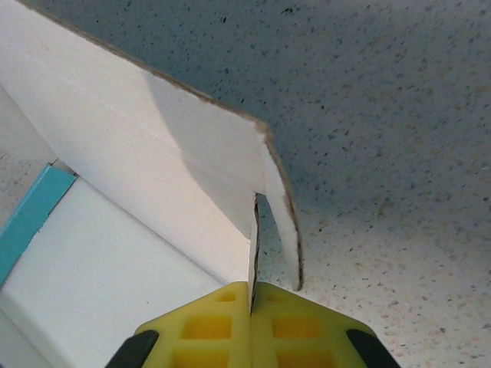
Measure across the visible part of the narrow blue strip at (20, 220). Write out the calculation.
Physical span ~ 2.5 cm
Edge pixels: (11, 213), (36, 231)
Span in pixels = sqrt((36 - 11)**2 + (231 - 213)**2) = 31 px
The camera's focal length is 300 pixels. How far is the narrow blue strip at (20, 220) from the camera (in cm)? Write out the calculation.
Distance = focal length * physical span / span in pixels = 300 * 2.5 / 31 = 24.2 cm
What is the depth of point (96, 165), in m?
0.195
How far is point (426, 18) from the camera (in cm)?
18.1
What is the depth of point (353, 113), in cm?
19.2
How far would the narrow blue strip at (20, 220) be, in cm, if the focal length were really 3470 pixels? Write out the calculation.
Distance = focal length * physical span / span in pixels = 3470 * 2.5 / 31 = 279.8 cm
